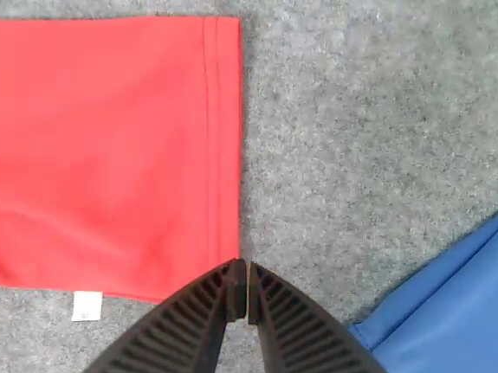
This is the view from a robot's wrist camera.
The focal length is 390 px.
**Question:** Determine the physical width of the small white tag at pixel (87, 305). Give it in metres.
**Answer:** The real-world width of the small white tag at pixel (87, 305) is close to 0.016 m.

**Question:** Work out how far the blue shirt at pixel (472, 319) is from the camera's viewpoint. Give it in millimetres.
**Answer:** From the lens, the blue shirt at pixel (472, 319) is about 238 mm away.

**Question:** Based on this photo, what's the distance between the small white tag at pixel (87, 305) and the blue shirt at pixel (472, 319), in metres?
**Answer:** Measured in 3D, the distance from the small white tag at pixel (87, 305) to the blue shirt at pixel (472, 319) is 0.231 m.

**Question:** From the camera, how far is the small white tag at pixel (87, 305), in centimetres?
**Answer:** Measured from the camera, the small white tag at pixel (87, 305) is 23.1 cm away.

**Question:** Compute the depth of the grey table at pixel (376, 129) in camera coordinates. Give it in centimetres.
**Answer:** Measured from the camera, the grey table at pixel (376, 129) is 23.2 cm away.

